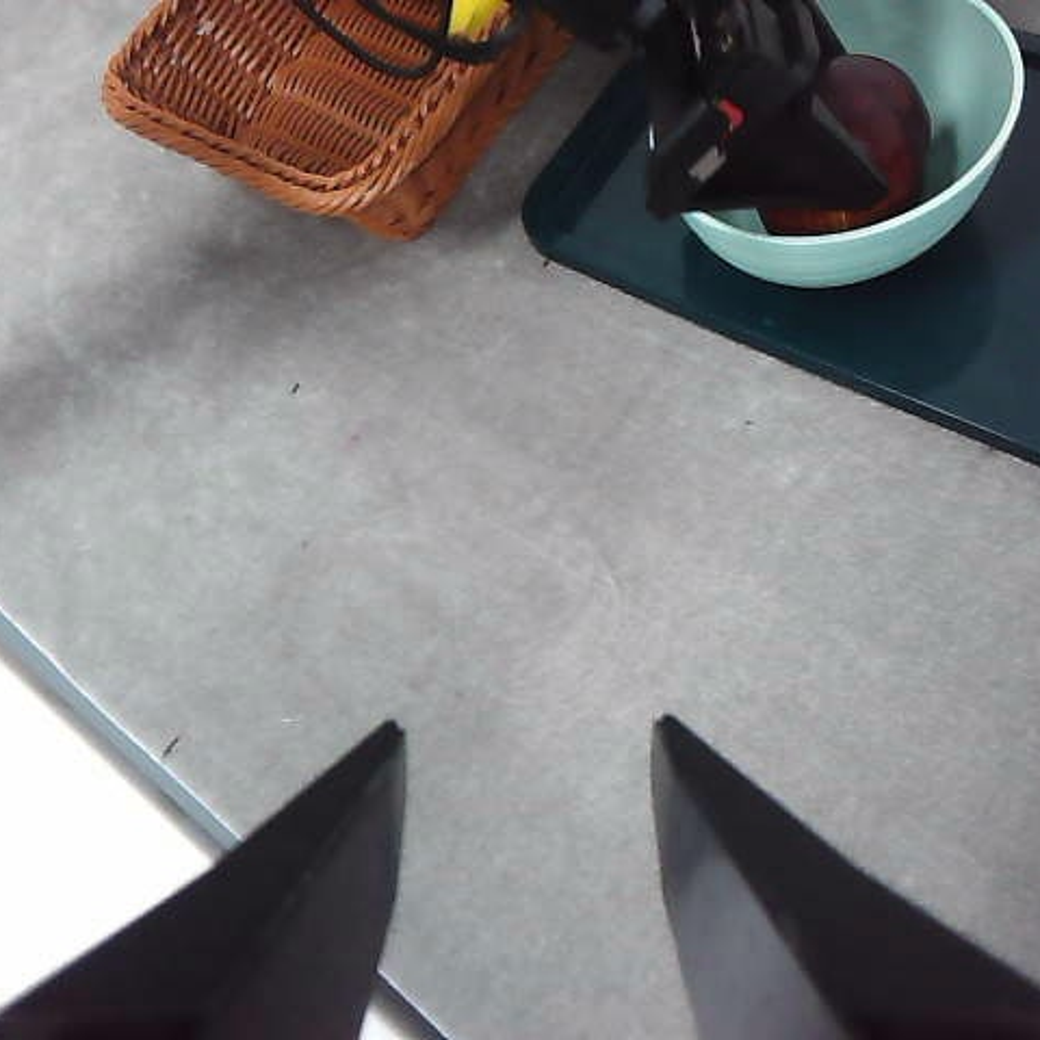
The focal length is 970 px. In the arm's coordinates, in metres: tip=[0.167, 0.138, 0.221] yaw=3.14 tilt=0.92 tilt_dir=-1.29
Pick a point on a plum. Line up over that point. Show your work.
Plum: pixel (867, 120)
Going straight down, the gripper lands at: (754, 923)
Error right in the picture ≈ 0.071 m
Error up in the picture ≈ 0.231 m
Picture right, in the arm's axes = (cos(yaw), sin(yaw)) = (cos(3.14), sin(3.14)) = (-1.000, 0.002)
Picture up, in the arm's axes = (-sin(yaw), cos(yaw)) = (-0.002, -1.000)
Move = error right × picture right + error up × picture up = 0.071 × (-1.000, 0.002) + 0.231 × (-0.002, -1.000) = (-0.071, -0.231) m
Target = tip + move = (0.167, 0.138) + (-0.071, -0.231) = (0.096, -0.093) m
Length of the move = √((-0.071)² + (-0.231)²) = 0.242 m
Lined up before moving (within 0.02 m)? 0.242 ≥ 0.02, so no
